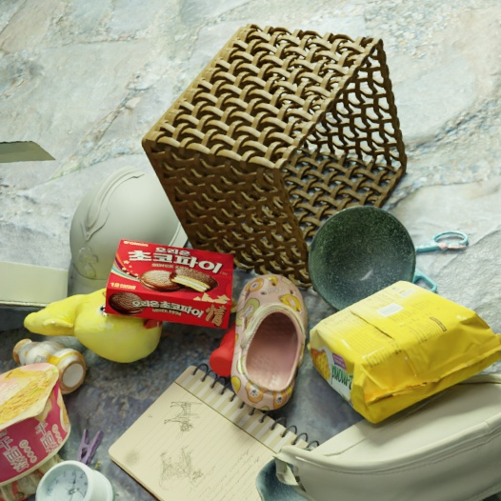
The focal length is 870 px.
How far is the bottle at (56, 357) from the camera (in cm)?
117.0
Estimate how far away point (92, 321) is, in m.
1.108
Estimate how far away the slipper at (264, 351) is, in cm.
104.9
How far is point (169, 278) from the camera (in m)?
1.103
